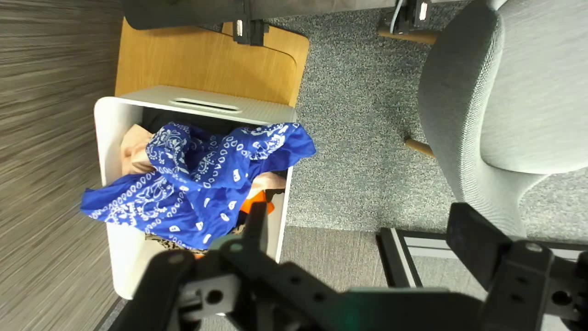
Prompt: Tell me the distance from the camera to the point at 432,198. Give it in centimeters.
Response: 142.5 cm

Prompt: Tell me the distance from the camera to the point at 50,191. Give it in centimeters.
Response: 70.0 cm

Prompt: Tell me the distance from the camera to the wooden stand at 206,60. Give it in centimeters.
Response: 60.1 cm

Prompt: Tell me the distance from the camera to the wood-grain wall at 50,161. Give it in centimeters.
Response: 68.5 cm

Prompt: Tell me the distance from the camera to the point at 309,214. Give it in centimeters.
Response: 149.3 cm

